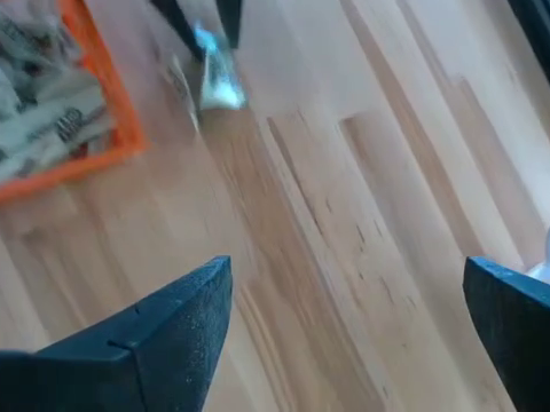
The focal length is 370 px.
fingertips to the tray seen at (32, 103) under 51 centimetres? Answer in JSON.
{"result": true}
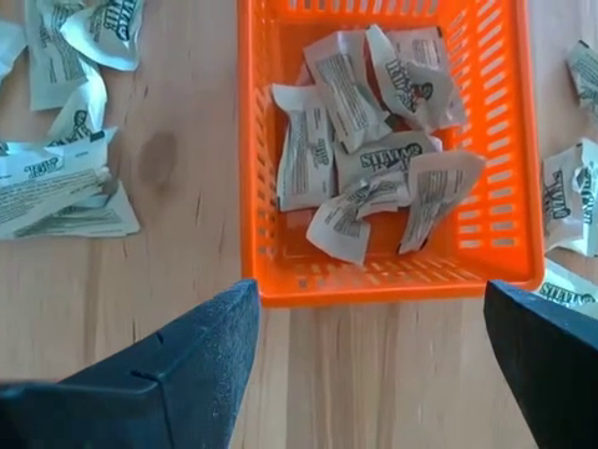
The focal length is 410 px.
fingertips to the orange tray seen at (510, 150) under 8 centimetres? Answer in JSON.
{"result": false}
